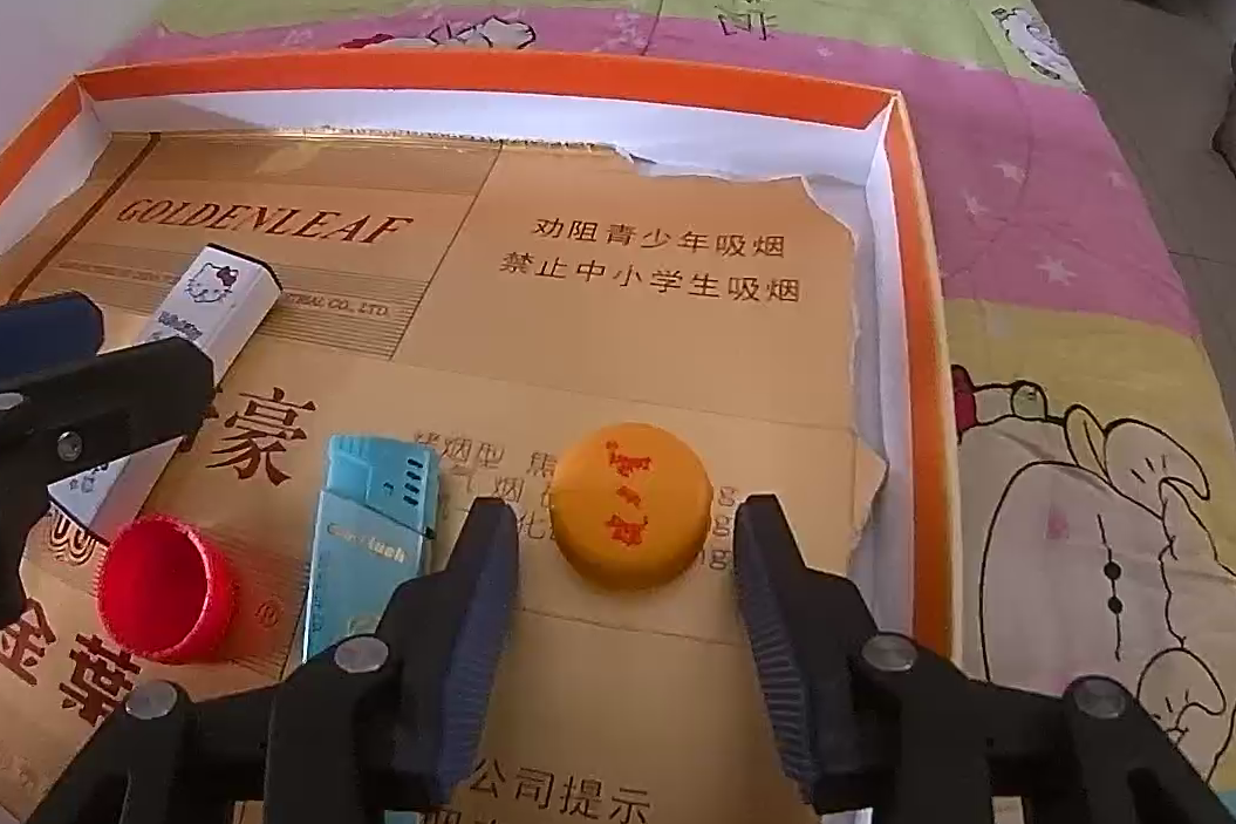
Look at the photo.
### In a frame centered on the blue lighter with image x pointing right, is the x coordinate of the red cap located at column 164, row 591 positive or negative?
negative

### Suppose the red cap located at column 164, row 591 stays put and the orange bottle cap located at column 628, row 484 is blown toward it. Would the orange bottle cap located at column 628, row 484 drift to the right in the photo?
no

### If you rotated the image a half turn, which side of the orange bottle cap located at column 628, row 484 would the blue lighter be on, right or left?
right

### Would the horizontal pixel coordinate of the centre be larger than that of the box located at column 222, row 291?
yes

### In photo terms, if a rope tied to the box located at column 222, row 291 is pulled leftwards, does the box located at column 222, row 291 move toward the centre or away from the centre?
away from the centre

